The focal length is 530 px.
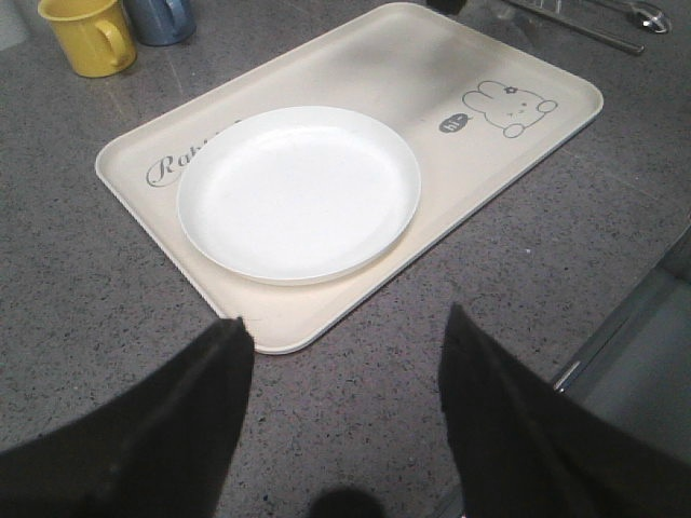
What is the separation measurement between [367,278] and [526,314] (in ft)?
0.344

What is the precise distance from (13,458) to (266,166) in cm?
38.1

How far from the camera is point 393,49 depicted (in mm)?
545

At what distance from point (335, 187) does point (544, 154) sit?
169mm

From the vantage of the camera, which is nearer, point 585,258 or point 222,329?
point 222,329

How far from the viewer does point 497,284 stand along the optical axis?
356 mm

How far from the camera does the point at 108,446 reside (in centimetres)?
6.9

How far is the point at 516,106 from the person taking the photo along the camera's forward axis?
0.473 metres

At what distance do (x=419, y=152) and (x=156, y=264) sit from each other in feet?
0.741

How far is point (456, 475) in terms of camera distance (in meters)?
0.280

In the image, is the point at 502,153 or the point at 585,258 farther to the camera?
the point at 502,153

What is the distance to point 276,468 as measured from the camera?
0.290 m

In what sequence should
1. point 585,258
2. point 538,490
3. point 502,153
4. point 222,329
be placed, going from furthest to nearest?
point 502,153, point 585,258, point 222,329, point 538,490

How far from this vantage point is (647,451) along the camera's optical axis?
70 millimetres

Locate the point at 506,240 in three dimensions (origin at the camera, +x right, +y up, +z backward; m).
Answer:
(0.115, -0.004, -0.380)

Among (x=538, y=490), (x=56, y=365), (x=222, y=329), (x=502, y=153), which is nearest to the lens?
(x=538, y=490)

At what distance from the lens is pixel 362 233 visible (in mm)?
384

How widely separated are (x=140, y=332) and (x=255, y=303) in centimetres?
7.6

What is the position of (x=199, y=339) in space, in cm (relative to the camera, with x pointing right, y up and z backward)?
(-2.8, -2.0, -10.3)

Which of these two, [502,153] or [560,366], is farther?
[502,153]

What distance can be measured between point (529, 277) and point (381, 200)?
0.120m

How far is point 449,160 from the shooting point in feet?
1.426

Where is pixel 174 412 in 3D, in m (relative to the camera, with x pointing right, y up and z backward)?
(-0.026, -0.027, -0.080)
